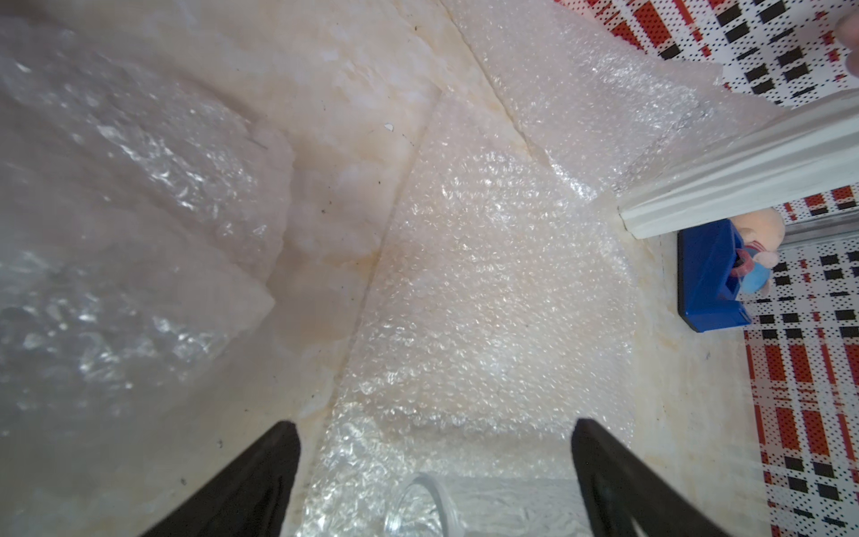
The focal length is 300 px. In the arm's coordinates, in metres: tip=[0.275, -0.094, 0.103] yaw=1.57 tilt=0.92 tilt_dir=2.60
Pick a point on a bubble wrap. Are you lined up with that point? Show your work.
Bubble wrap: pixel (489, 287)
Going straight down, the gripper lands at: (341, 403)
Offset right in the image ≈ 0.113 m
Offset up in the image ≈ 0.074 m
Image right, in the arm's axes = (cos(yaw), sin(yaw)) = (cos(1.57), sin(1.57)) = (0.001, 1.000)
Image up, in the arm's axes = (-sin(yaw), cos(yaw)) = (-1.000, 0.001)
Move = offset right * image right + offset up * image up = 0.113 * (0.001, 1.000) + 0.074 * (-1.000, 0.001) = (-0.074, 0.113) m
Target = tip + move = (0.275, -0.094) + (-0.074, 0.113) = (0.201, 0.019) m
Distance to move = sqrt((-0.074)^2 + 0.113^2) = 0.135 m
Lined up (within 0.02 m)? 0.135 >= 0.02, so no
